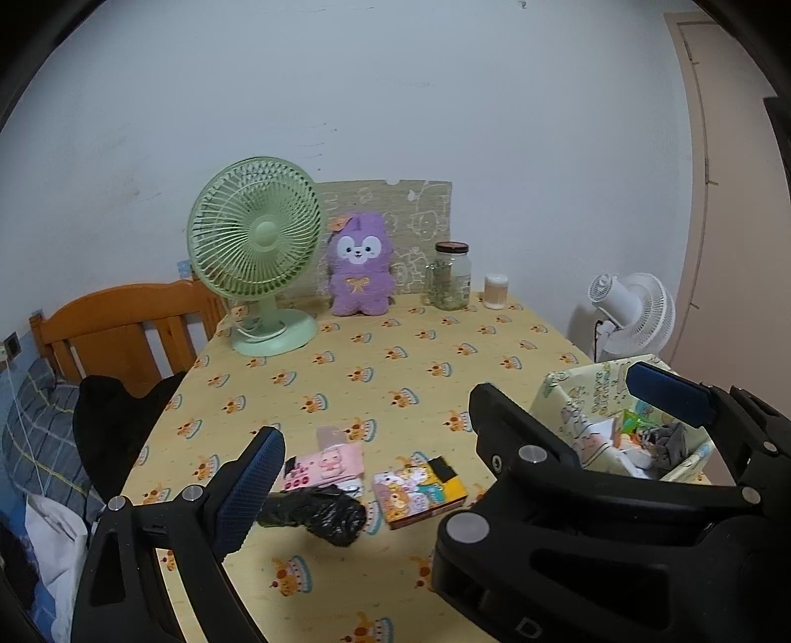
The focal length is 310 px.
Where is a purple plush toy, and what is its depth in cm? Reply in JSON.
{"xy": [361, 249], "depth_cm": 59.2}
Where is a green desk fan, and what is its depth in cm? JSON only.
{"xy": [253, 228], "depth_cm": 35.4}
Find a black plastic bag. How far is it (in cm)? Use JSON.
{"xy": [328, 512], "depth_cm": 21.5}
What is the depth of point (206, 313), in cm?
63.6
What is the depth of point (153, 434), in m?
0.302
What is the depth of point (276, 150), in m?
0.525
